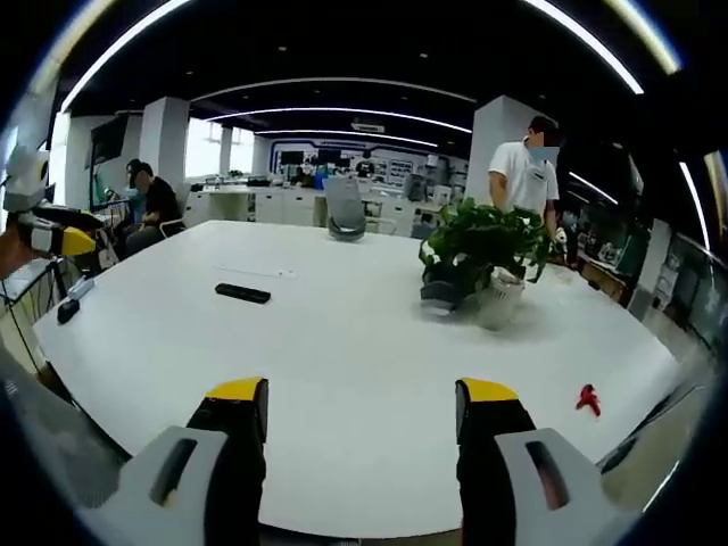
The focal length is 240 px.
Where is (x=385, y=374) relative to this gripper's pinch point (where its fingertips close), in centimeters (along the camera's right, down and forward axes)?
(2.5, 11.3, 24.0)

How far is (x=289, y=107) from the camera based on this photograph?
3710mm

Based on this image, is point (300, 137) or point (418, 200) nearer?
point (418, 200)

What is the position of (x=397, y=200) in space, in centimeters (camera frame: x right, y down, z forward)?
(39.8, -82.4, 264.8)

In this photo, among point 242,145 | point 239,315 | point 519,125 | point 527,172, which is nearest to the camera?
point 239,315

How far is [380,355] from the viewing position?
1.353 feet

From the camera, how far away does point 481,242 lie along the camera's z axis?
1.740ft

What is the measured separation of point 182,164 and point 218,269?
4.724m

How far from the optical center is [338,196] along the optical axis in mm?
1673

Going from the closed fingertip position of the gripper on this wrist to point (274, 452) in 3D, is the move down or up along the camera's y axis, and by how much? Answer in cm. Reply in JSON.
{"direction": "down", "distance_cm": 16.1}

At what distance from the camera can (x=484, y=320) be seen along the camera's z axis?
52.4 cm

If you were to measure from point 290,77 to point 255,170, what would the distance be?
9.234ft

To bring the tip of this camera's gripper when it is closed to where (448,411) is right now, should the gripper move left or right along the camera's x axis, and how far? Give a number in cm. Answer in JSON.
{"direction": "right", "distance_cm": 11.8}

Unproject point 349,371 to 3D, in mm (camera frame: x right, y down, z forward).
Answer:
(-21, 161, 369)

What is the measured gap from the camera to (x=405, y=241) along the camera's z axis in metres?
1.137

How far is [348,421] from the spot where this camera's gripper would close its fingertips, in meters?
0.211

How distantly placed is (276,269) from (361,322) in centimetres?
33.9

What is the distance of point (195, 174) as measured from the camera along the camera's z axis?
152.93 inches

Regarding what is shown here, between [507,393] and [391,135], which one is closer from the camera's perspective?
[507,393]

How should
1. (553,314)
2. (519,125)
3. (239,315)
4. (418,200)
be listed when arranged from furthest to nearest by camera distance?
(418,200), (519,125), (553,314), (239,315)

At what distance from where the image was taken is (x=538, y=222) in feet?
1.661

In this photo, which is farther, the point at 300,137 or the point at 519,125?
the point at 300,137

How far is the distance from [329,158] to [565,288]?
17.080 ft

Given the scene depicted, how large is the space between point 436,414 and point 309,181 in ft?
11.646

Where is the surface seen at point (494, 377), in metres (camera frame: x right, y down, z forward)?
(0.244, 0.195, 0.367)

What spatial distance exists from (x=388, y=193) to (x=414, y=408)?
3006 mm

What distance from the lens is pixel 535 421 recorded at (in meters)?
0.261
